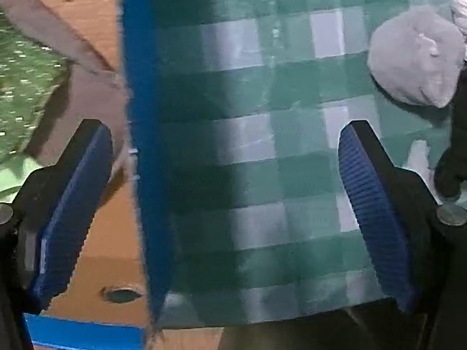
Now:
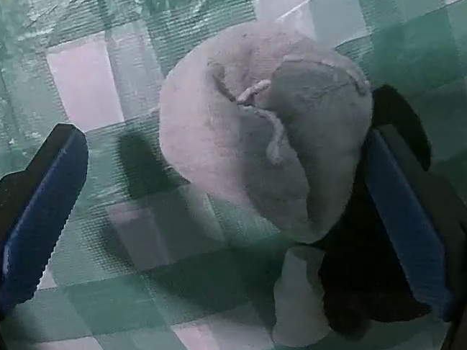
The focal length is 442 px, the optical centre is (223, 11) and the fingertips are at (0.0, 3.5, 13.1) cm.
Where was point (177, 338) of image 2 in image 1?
[336, 206]
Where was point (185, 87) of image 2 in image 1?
[386, 32]
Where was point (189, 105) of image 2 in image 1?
[389, 38]
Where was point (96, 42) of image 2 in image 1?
[338, 12]
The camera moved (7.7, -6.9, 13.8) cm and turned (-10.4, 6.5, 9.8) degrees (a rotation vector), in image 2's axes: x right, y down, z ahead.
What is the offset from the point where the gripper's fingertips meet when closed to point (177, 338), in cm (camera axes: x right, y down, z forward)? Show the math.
In image 1: (336, 206)
Lens distortion: too large to triangulate
Estimated depth ≈ 14.2 cm
Right of the camera ≈ -1.8 cm
Down from the camera ≈ 13.2 cm
Offset = (right, down, depth) - fingertips = (-1.8, 13.2, 14.2) - (0.0, 3.5, 13.1) = (-1.8, 9.7, 1.1) cm
Between the fingers? no
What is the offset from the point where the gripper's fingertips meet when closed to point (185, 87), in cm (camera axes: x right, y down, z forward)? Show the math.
In image 1: (386, 32)
Lens distortion: small
Corrected for the turn = (386, 32) rotated by (10.4, -6.5, -9.8) degrees = (327, -71)
Disparity in y = -71 - 87 = -158 px
Pixels from centre = -71 - 11 = -82 px
Depth = (focal length × move down - pixels from centre × move ahead) / disparity = (442 × (-6.9) - (-82) × 13.8) / (-158) = (-3049.8 - (-1131.6)) / (-158) = -1918.2 / (-158) = 12.1 cm
Right of the camera = (x - centre x) × depth / focal length = (185 - 223) × 12.1 / 442 = -1.0 cm
Down from the camera = (y - centre y) × depth / focal length = (87 - 11) × 12.1 / 442 = 2.1 cm
Offset = (right, down, depth) - fingertips = (-1.0, 2.1, 12.1) - (0.0, 3.5, 13.1) = (-1.0, -1.4, -1.0) cm
Between the fingers? maybe
